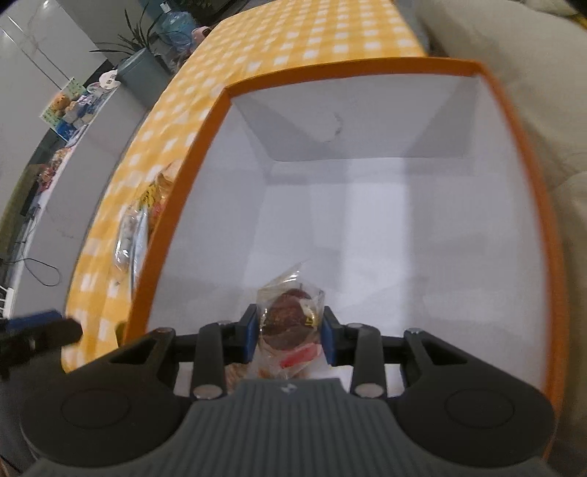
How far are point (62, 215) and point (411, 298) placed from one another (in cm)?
154.8

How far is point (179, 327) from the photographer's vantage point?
17.4cm

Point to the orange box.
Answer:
(528, 184)

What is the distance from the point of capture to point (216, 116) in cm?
20.7

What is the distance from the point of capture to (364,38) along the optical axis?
36.2 centimetres

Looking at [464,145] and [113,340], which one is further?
[113,340]

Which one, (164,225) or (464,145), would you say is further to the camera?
(464,145)

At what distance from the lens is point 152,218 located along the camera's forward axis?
274 mm

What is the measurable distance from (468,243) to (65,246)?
5.184 ft

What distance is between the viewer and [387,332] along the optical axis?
0.635 ft

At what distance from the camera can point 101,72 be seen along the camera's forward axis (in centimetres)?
131.7

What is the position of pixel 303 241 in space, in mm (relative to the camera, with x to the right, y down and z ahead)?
(14, -5, 248)

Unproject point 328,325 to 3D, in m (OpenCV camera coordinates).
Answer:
(0.016, 0.030, 0.105)

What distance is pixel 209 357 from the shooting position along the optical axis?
72 millimetres

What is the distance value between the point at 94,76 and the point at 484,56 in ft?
7.035

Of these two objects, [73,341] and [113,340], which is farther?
[113,340]

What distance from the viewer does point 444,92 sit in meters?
0.163

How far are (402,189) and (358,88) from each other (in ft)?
0.322
